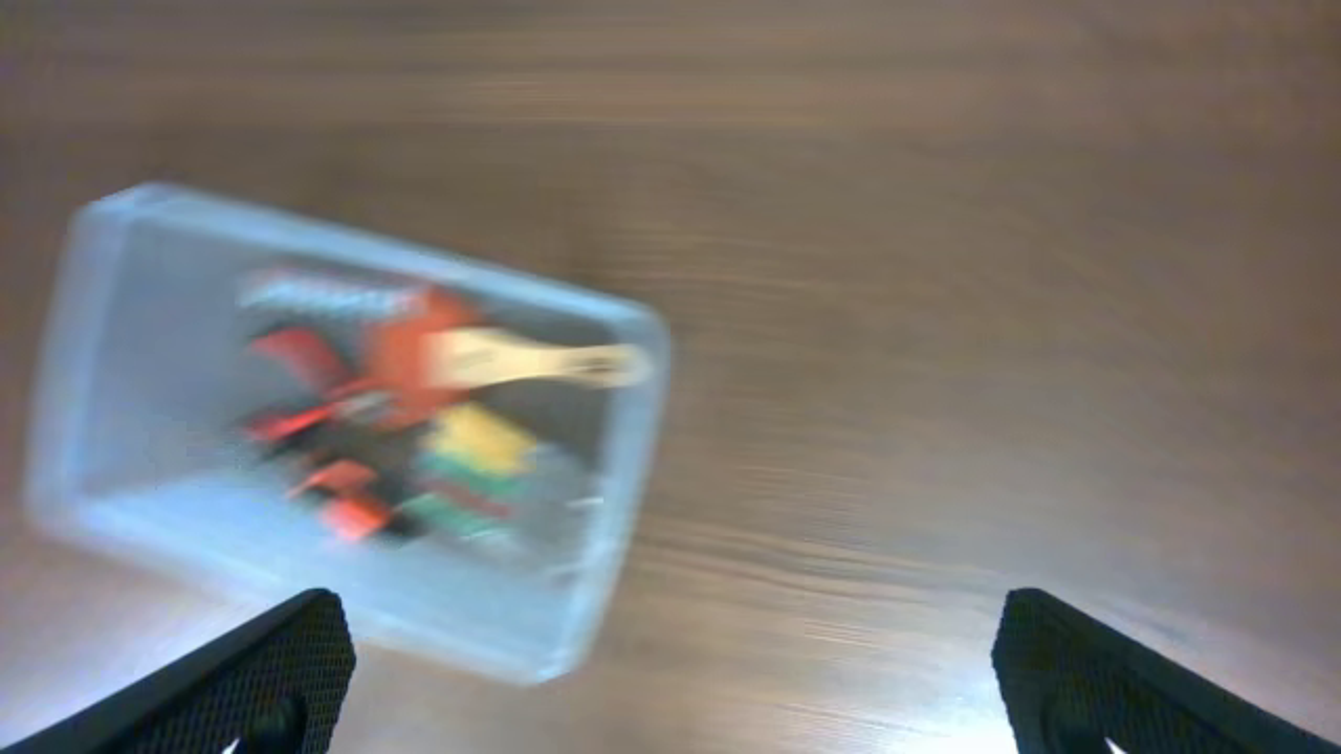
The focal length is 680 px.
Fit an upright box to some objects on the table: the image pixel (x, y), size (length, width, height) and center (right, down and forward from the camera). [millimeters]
clear plastic bin: [135, 451], [446, 259, 93], [-243, 29, 402] mm

